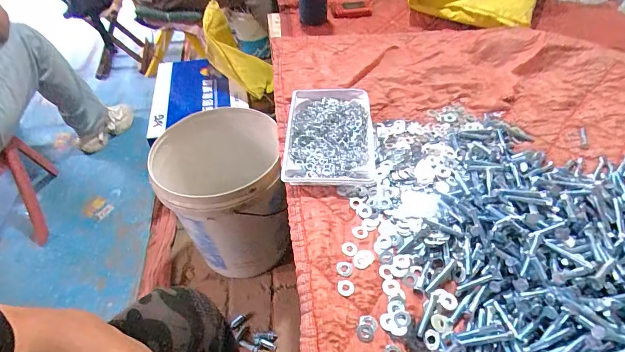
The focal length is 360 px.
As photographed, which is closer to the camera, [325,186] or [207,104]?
[325,186]

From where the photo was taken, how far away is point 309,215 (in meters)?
0.54

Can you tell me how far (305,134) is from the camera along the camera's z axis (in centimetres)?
63.2

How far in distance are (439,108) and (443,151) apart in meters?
0.14

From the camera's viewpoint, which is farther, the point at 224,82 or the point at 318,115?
the point at 224,82

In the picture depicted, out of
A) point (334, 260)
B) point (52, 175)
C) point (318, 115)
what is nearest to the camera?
point (334, 260)

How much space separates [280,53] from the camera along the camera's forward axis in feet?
2.50

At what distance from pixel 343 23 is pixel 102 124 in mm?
823

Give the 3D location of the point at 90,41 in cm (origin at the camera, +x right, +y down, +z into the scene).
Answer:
(-77.5, -46.9, 124.3)

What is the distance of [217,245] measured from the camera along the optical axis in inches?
32.40

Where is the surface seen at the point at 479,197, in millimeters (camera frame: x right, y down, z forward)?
(237, 31, 506)

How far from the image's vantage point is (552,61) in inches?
27.95

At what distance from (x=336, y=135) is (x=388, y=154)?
0.326ft

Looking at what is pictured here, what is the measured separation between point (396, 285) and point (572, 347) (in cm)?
19.0

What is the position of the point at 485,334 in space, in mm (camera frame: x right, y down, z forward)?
(197, 181, 406)

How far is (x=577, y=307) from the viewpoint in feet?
1.25

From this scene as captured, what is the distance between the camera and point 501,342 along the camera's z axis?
400 mm

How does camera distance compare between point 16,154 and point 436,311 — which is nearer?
point 436,311

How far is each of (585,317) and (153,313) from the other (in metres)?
0.45

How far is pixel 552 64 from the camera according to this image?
0.71 m

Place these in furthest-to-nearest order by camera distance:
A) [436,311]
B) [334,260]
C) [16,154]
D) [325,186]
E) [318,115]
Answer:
[16,154]
[318,115]
[325,186]
[334,260]
[436,311]

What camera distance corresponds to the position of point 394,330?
0.44 meters

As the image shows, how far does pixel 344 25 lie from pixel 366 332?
658mm
